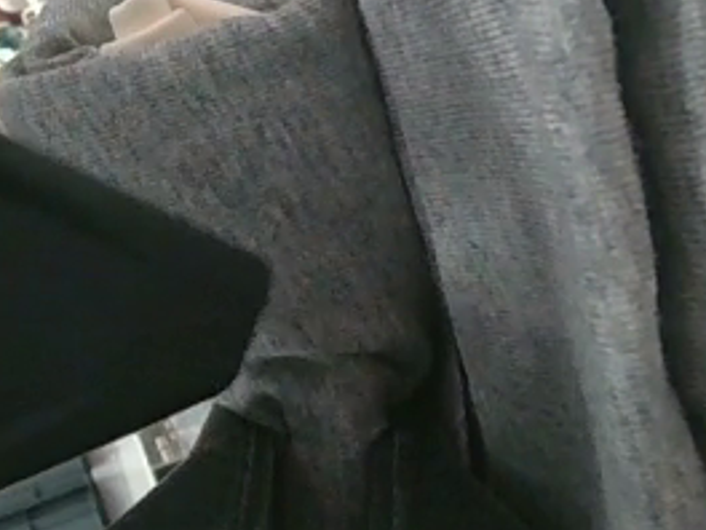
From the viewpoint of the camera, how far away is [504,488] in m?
0.103

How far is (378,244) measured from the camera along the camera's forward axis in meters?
0.108

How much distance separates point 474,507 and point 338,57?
4.4 centimetres

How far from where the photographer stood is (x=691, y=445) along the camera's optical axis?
75 millimetres

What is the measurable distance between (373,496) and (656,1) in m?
0.059

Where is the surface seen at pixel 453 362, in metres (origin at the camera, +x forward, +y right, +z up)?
(0.113, 0.011, -0.010)

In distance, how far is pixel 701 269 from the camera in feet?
0.232

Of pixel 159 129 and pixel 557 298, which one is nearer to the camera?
pixel 557 298

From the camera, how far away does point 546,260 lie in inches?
3.27

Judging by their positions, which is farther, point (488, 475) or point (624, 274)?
point (488, 475)

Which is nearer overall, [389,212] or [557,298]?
[557,298]

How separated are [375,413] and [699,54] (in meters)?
0.059

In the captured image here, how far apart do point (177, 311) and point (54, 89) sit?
0.029 m

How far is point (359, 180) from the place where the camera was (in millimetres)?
105

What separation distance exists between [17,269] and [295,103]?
1.22 inches

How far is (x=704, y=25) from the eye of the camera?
0.065 metres

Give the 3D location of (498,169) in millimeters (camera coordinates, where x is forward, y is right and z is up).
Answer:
(85, 12, 8)

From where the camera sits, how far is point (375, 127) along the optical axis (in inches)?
4.09

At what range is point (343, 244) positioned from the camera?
108 mm

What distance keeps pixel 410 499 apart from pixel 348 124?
0.036m

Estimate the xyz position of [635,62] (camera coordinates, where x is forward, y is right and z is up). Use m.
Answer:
(0.071, 0.019, 0.014)
